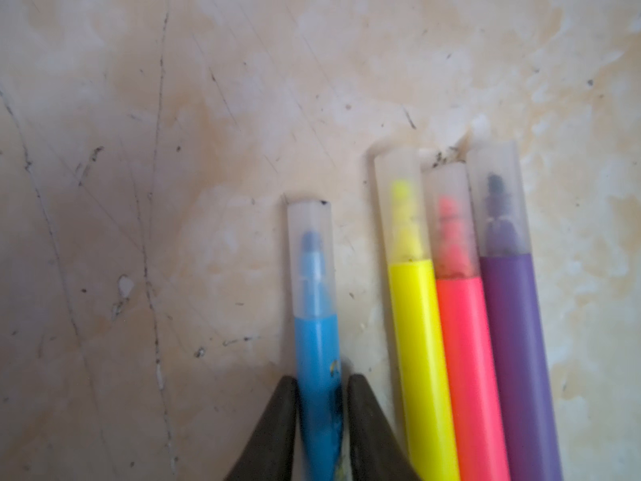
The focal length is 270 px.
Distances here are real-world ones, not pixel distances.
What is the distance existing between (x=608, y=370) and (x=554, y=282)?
0.118 ft

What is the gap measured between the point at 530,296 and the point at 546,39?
0.09m

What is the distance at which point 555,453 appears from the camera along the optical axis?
8.9cm

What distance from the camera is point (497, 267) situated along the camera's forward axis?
9.1 centimetres

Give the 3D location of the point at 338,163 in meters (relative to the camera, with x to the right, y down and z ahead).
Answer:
(0.007, -0.027, 0.101)

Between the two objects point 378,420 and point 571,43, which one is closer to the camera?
point 378,420

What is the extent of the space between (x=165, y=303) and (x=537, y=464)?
136 mm

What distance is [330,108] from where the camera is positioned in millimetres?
102

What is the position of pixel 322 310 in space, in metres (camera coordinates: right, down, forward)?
(0.001, 0.022, 0.089)

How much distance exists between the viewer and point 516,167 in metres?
0.10

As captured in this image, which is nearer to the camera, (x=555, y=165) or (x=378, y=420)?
(x=378, y=420)

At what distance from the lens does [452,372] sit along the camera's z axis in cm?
9.0

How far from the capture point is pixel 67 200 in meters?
0.10

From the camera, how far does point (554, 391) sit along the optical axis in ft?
0.33

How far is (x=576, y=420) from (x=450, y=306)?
6.7 centimetres

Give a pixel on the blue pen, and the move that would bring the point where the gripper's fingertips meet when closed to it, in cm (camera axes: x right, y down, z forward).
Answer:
(317,354), offset (-0.1, -1.5, -0.8)

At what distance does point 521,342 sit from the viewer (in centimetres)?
8.9
